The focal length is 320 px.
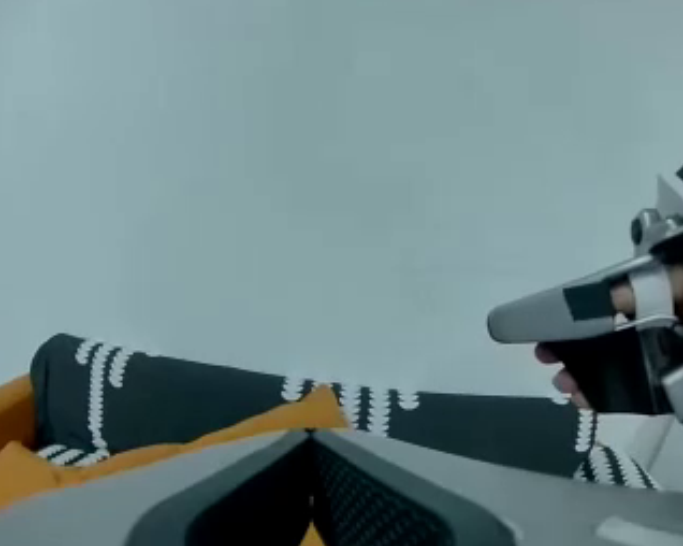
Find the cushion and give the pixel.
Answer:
(215, 437)

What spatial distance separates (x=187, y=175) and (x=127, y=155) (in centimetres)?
19.1

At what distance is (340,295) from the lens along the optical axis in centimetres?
73.3

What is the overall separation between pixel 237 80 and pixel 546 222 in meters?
0.795

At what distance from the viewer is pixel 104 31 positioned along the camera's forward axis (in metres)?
0.663

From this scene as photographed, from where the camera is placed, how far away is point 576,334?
0.507 ft

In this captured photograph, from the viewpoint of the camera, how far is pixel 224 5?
2.141 feet

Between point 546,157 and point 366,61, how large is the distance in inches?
18.46

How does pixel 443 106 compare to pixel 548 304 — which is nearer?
pixel 548 304

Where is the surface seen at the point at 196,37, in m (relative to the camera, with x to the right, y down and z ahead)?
(-0.353, -0.595, 0.666)

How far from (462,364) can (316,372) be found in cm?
35.1

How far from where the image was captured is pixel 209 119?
69.3 cm

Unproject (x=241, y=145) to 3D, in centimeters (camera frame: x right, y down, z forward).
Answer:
(-22.7, -29.7, 69.9)

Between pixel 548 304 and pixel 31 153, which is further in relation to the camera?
pixel 31 153

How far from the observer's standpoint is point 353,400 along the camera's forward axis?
2.308 ft

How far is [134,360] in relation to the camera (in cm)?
73.2

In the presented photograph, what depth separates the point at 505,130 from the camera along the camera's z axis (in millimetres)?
671
